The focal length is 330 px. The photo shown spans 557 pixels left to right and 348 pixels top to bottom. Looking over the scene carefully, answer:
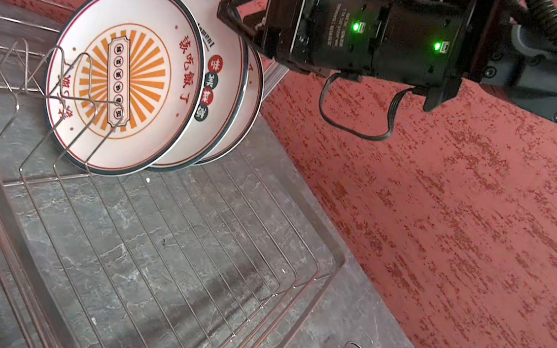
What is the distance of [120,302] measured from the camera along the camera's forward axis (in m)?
0.275

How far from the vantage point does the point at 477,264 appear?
2.264 ft

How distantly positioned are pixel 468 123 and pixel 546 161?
0.132 metres

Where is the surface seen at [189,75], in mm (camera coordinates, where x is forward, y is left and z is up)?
(305, 85, 86)

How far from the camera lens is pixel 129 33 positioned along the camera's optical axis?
0.323 metres

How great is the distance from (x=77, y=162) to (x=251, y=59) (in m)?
0.224

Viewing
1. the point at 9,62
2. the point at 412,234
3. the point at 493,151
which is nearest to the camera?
the point at 9,62

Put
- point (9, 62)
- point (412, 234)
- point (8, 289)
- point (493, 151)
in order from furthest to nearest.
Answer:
point (412, 234) → point (493, 151) → point (9, 62) → point (8, 289)

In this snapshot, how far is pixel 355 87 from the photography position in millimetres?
818

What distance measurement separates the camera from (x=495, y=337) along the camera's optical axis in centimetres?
67.3

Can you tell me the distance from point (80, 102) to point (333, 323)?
0.442 m

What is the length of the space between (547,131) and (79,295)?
757 mm

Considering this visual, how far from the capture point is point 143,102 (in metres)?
0.312

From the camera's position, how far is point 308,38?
282 millimetres

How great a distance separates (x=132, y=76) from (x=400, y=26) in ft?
0.785

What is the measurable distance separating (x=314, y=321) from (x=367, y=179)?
15.64 inches

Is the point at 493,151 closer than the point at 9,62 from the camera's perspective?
No

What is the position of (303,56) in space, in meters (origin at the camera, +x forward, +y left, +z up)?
(0.286, -0.019, 0.092)

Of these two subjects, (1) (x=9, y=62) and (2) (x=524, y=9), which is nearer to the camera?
(2) (x=524, y=9)

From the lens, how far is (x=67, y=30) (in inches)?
12.61

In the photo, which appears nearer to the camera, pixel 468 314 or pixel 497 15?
pixel 497 15

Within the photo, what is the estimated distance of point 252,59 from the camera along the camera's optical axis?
0.400m

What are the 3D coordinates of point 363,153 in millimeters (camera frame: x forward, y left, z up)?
(805, -188, 44)
